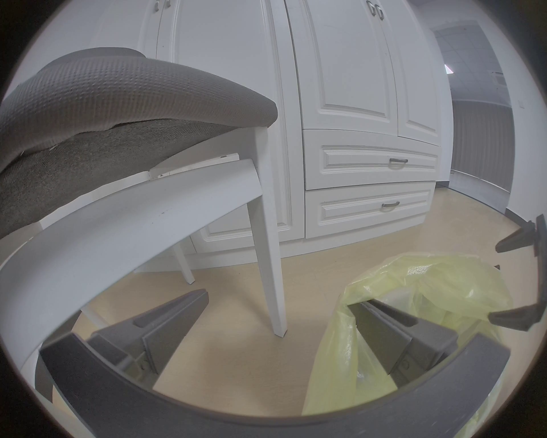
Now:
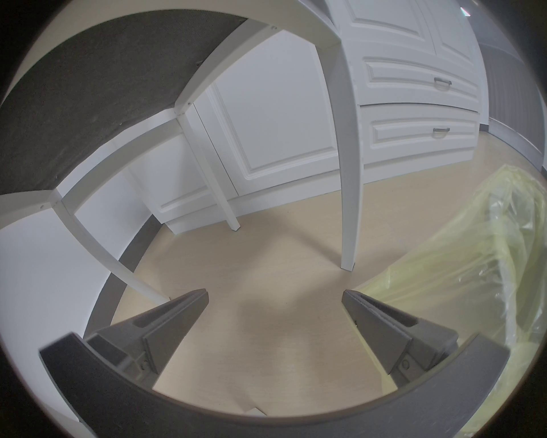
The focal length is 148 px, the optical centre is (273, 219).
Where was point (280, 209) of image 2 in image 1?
[233, 270]
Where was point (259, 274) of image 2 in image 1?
[204, 331]
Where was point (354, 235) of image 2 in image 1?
[277, 316]
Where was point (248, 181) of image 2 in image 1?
[206, 242]
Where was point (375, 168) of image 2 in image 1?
[322, 239]
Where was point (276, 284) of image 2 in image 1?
[218, 342]
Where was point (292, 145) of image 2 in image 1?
[247, 218]
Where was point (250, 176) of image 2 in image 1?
[208, 239]
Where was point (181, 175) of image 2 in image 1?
hidden
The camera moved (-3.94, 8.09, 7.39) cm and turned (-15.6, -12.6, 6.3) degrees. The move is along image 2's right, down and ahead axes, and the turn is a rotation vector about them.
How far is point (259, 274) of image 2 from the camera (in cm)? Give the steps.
Same point in image 1: (204, 331)
Lens distortion: too large to triangulate
Depth ≈ 33.9 cm
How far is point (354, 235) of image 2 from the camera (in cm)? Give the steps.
Same point in image 1: (277, 316)
Lens distortion: too large to triangulate
Depth ≈ 20.8 cm
